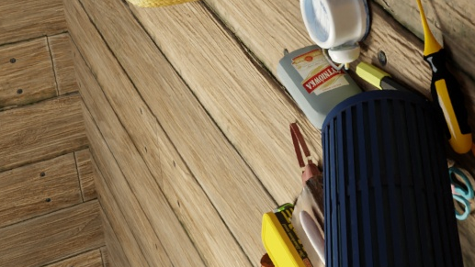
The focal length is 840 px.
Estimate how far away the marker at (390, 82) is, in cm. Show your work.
Opposite edges: (362, 61), (420, 96)
Actual size across the line of sight ≈ 7.6 cm
Apparent size = √((420 - 362)² + (96 - 61)²) = 68 px
Depth = focal length · actual size / apparent size = 840 · 7.6 / 68 = 93.9 cm
